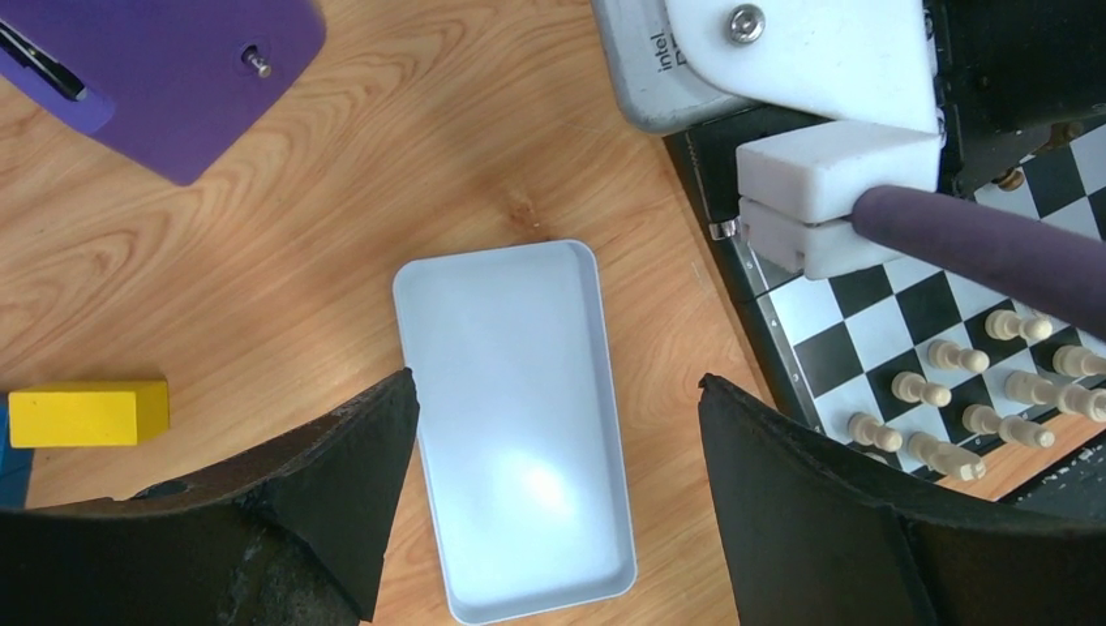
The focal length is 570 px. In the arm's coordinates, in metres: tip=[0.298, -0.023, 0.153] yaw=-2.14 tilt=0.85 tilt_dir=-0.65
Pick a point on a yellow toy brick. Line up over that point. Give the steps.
Yellow toy brick: pixel (63, 414)
Going straight down, the gripper lands at: (532, 338)
Offset right in the picture ≈ -0.205 m
Offset up in the picture ≈ -0.032 m
Picture right, in the arm's axes = (cos(yaw), sin(yaw)) = (cos(-2.14), sin(-2.14)) = (-0.539, -0.842)
Picture up, in the arm's axes = (-sin(yaw), cos(yaw)) = (0.842, -0.539)
Move = offset right · picture right + offset up · picture up = -0.205 · (-0.539, -0.842) + (-0.032) · (0.842, -0.539) = (0.084, 0.190) m
Target = tip + move = (0.298, -0.023) + (0.084, 0.190) = (0.382, 0.167) m
Distance to move = √(0.084² + 0.190²) = 0.208 m
Lined up before the move (within 0.02 m)? 0.208 ≥ 0.02, so no
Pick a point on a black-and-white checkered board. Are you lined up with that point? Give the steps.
Black-and-white checkered board: pixel (858, 322)
Going straight down, the gripper lands at: (532, 338)
Offset right in the picture ≈ 0.172 m
Offset up in the picture ≈ 0.009 m
Picture right, in the arm's axes = (cos(yaw), sin(yaw)) = (cos(-2.14), sin(-2.14)) = (-0.539, -0.842)
Picture up, in the arm's axes = (-sin(yaw), cos(yaw)) = (0.842, -0.539)
Move = offset right · picture right + offset up · picture up = 0.172 · (-0.539, -0.842) + 0.009 · (0.842, -0.539) = (-0.085, -0.150) m
Target = tip + move = (0.298, -0.023) + (-0.085, -0.150) = (0.213, -0.173) m
Distance to move = √((-0.085)² + (-0.150)²) = 0.172 m
Lined up (within 0.02 m)? 0.172 ≥ 0.02, so no
